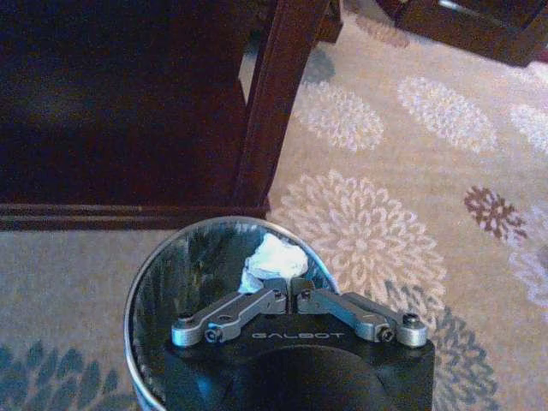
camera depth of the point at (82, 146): 63.8 centimeters
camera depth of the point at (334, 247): 75.8 centimeters
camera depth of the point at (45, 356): 49.1 centimeters
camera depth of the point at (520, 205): 107.6 centimeters
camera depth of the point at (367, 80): 129.5 centimeters
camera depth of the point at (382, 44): 154.9 centimeters
